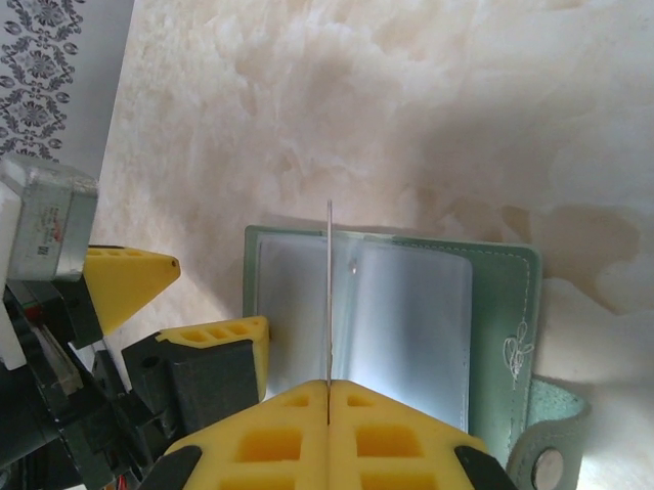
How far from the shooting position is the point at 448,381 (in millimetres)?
142

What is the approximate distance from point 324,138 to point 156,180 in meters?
0.22

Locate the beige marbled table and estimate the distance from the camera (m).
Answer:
(409, 102), 0.169 m

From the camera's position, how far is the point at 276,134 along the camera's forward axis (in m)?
0.24

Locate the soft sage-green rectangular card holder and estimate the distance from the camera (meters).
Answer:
(502, 308), 0.133 meters

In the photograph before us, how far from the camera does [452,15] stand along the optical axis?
6.18 inches

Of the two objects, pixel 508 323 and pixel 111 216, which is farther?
pixel 111 216

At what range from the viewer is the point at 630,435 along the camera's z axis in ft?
0.35

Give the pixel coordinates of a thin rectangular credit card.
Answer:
[329,286]

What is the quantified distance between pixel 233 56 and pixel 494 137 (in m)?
0.21

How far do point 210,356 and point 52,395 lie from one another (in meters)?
0.06

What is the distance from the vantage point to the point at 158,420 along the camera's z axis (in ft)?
0.50

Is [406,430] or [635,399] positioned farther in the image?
[635,399]

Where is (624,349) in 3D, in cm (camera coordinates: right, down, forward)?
(8.3, 2.9, 11.0)

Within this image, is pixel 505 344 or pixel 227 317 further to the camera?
pixel 227 317

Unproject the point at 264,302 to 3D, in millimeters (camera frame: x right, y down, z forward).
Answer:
(-34, 31, 221)

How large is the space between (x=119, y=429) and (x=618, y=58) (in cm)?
21.8

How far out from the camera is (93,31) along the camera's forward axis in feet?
1.62

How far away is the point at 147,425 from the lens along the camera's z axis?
0.15 m

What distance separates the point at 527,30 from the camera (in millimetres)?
136
